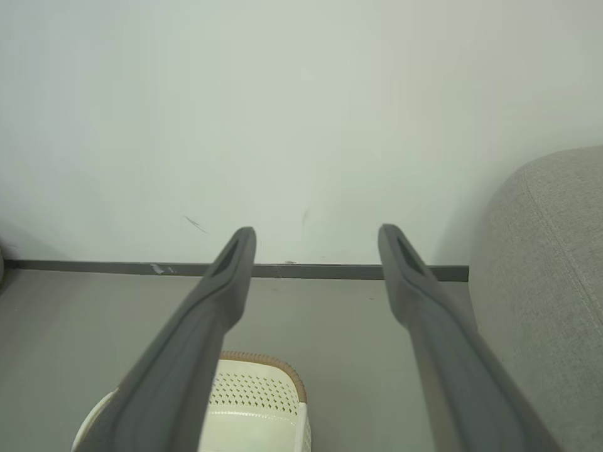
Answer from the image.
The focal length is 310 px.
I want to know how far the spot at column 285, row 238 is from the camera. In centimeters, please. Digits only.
63

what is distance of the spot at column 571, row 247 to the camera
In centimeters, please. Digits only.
25

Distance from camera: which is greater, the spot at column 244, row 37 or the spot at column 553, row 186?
spot at column 244, row 37

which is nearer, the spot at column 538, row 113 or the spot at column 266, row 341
spot at column 538, row 113

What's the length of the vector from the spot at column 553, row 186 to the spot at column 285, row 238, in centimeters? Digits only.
44

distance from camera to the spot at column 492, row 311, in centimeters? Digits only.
35

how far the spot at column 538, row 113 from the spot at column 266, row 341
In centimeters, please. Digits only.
57

